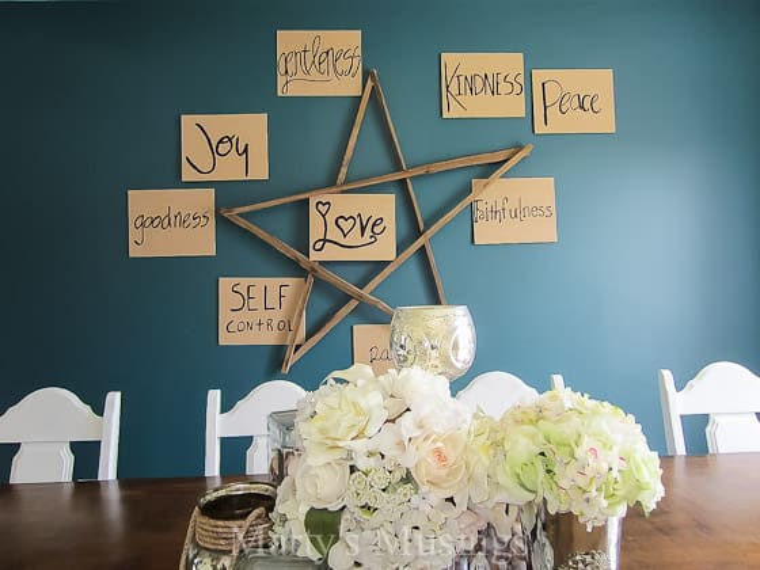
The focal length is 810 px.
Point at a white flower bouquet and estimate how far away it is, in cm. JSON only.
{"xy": [569, 458], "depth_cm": 111.7}
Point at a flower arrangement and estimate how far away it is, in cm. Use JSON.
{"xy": [447, 468], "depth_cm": 113.7}
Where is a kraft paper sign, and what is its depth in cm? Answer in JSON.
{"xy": [515, 211], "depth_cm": 274.1}
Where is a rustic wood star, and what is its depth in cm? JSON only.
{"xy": [373, 181], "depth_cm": 267.6}
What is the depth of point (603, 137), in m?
2.778
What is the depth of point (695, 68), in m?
2.796
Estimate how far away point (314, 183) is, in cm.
271.4
